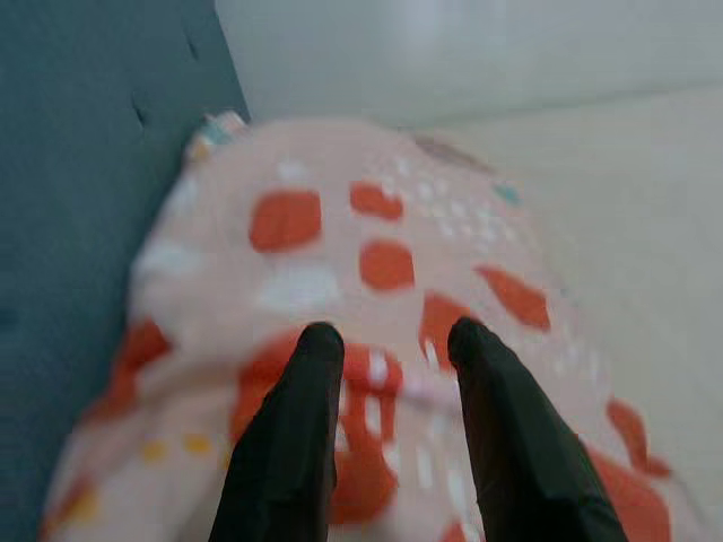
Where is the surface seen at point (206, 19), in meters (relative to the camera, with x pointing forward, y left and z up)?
(0.587, 0.206, 0.327)

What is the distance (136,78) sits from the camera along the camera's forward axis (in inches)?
12.75

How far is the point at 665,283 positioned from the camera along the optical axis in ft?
1.57

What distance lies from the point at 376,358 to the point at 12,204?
0.16m

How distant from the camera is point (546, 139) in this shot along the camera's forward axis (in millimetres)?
773

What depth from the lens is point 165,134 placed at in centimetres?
35.6

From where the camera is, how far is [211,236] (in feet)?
0.89

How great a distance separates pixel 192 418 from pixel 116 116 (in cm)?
21.3

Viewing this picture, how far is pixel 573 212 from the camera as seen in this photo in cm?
59.0

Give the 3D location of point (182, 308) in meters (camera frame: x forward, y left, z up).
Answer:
(0.215, 0.086, -0.017)

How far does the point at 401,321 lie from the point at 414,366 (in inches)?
1.29

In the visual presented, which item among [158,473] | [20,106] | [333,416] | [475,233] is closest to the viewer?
[333,416]

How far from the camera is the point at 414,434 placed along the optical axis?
0.17 metres

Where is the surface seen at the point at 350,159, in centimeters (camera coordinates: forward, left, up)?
(37.8, 1.2, 9.3)

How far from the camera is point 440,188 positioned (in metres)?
0.38

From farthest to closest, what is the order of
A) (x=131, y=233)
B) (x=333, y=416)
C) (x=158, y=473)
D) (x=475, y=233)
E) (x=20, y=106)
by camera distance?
(x=475, y=233), (x=131, y=233), (x=20, y=106), (x=158, y=473), (x=333, y=416)

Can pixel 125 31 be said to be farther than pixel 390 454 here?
Yes

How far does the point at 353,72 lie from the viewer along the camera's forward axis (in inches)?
31.07

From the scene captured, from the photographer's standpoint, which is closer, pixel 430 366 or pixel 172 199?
pixel 430 366

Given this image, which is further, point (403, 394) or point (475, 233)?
point (475, 233)

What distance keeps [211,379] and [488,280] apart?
7.37 inches

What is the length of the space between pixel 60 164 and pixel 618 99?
921 mm

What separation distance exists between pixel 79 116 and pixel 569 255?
19.29 inches
